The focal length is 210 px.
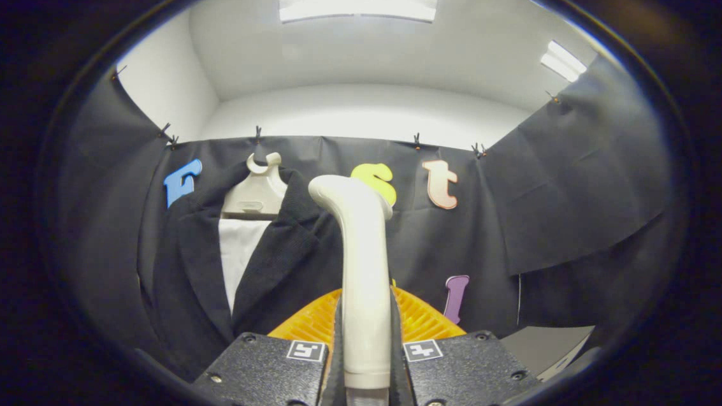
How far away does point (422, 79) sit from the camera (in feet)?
5.19

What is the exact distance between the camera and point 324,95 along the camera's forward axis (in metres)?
1.62

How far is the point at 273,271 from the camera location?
8.66 inches

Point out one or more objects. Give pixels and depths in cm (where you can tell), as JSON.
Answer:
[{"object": "dark jacket", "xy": [211, 272], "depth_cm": 20.8}, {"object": "pale hanger", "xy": [257, 192]}, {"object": "garment steamer", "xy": [364, 278], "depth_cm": 11.5}]

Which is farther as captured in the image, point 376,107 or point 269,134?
point 376,107

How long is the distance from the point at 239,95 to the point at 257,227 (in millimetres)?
2371

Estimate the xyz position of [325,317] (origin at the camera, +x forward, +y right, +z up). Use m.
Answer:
(0.095, -0.020, -0.071)

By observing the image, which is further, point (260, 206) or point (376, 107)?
point (376, 107)

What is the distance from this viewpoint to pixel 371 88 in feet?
5.47

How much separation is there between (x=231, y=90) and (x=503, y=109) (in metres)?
3.06

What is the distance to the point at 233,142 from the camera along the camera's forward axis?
0.86 metres

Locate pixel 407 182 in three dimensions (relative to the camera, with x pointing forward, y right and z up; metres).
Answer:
(0.882, 0.203, 0.103)

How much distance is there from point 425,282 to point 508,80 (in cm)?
226.8

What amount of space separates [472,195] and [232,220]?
3.211 ft

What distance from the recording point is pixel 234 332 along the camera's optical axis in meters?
0.17

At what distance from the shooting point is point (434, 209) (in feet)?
2.75

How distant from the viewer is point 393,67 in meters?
1.49
